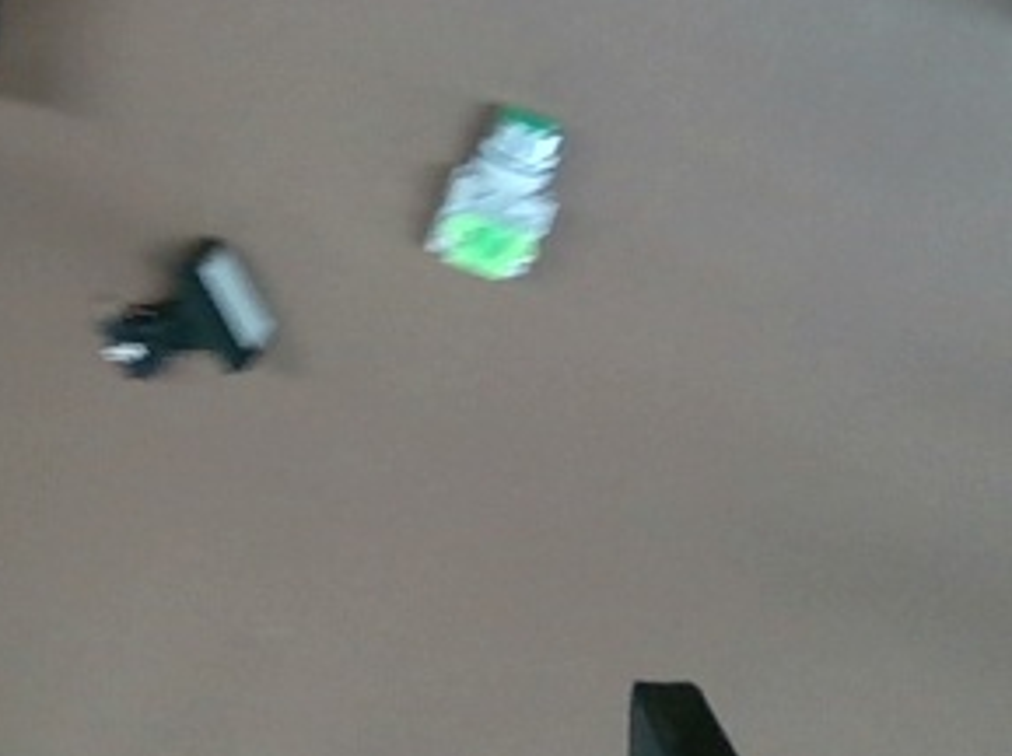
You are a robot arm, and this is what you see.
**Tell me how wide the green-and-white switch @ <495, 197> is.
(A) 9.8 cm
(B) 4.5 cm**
B

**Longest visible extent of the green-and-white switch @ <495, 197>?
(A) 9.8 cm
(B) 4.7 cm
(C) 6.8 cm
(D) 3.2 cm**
C

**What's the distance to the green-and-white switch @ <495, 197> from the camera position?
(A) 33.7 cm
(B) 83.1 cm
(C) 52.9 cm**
C

